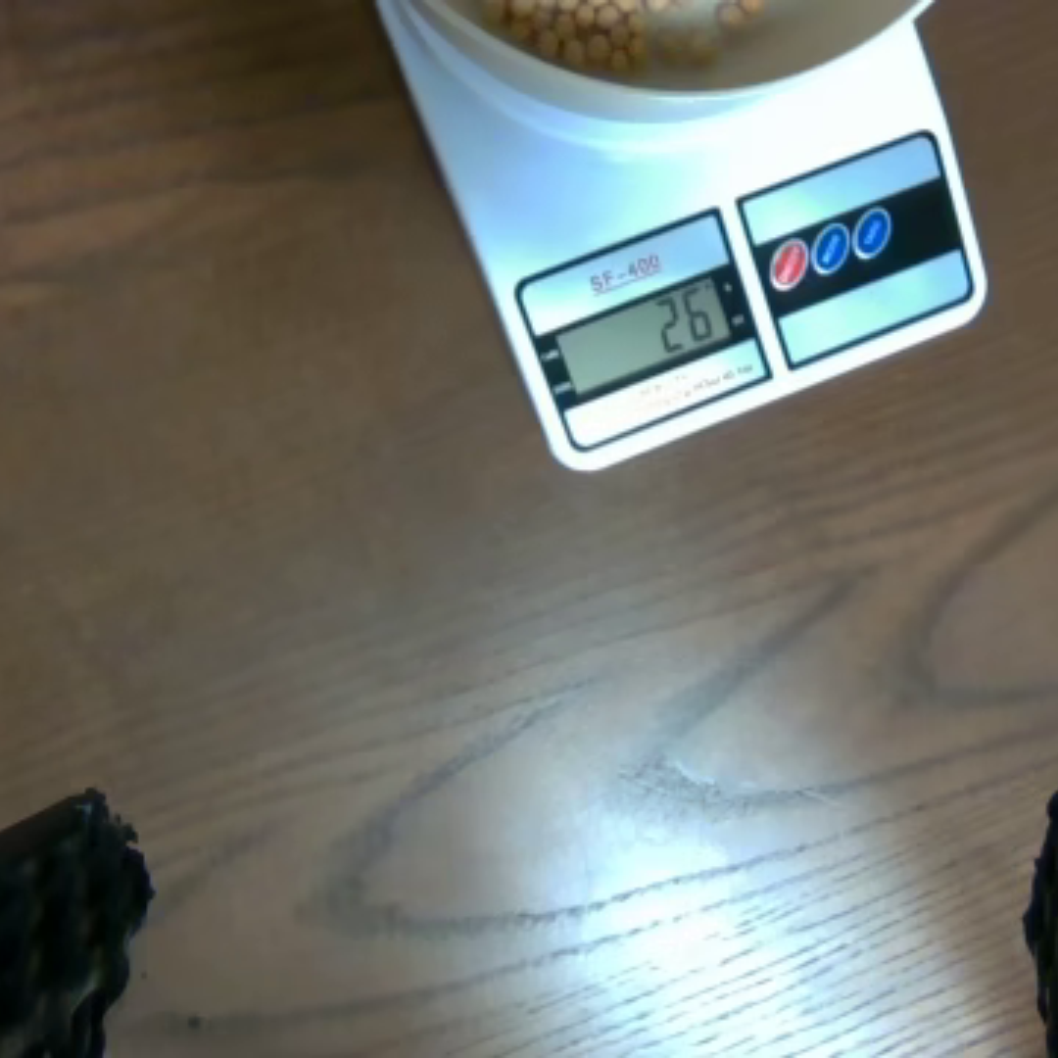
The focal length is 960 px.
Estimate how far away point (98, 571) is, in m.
0.295
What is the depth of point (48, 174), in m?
0.285
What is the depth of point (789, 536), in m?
0.320
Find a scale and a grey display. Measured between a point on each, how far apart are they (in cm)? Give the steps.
Scale: at (727, 251), depth ~ 29.1 cm
Grey display: at (668, 324), depth ~ 29.2 cm
Offset across the image ~ 2.9 cm
Depth offset = 29.2 - 29.1 = 0.1 cm
Distance = sqrt(offset across the image**2 + depth offset**2) = sqrt(2.9**2 + 0.1**2) = 2.9 cm
